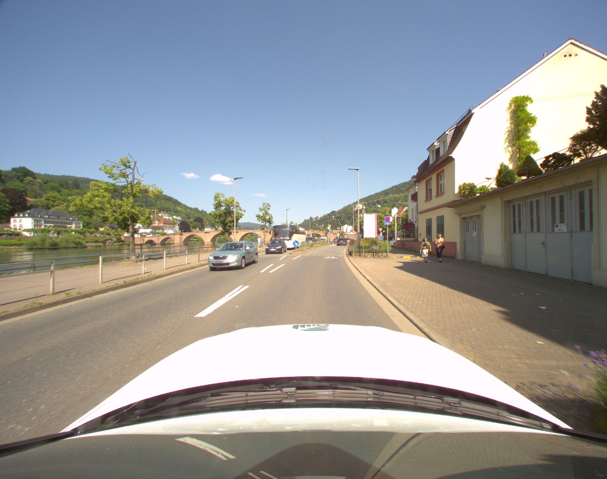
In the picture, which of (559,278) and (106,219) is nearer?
(559,278)

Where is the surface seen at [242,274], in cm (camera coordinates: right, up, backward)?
(-282, -155, -978)

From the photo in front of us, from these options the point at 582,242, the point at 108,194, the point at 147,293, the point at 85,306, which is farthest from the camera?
the point at 108,194

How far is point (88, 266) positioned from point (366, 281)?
13.5 meters

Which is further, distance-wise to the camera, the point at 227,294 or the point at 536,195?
the point at 536,195

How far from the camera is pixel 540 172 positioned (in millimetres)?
9196

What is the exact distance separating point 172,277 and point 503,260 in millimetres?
15158

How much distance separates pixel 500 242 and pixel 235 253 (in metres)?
13.1

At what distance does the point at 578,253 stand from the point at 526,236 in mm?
2331

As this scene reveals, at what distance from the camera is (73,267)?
10.9 meters

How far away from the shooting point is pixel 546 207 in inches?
339

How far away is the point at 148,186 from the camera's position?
1405 centimetres

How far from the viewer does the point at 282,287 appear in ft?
23.3

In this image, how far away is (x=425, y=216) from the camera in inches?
829

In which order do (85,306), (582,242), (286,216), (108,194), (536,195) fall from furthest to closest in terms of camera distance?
(286,216)
(108,194)
(536,195)
(582,242)
(85,306)

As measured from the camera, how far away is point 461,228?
48.8ft

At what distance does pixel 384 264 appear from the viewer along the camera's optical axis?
1241cm

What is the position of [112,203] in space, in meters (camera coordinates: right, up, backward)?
(-10.24, 1.77, -11.90)

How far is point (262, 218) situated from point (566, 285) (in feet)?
111

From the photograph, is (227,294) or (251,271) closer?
(227,294)

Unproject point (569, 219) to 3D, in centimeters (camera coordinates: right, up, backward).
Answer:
(891, 62, -774)

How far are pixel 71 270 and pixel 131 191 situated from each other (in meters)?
5.01

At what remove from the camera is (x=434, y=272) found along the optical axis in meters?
9.62
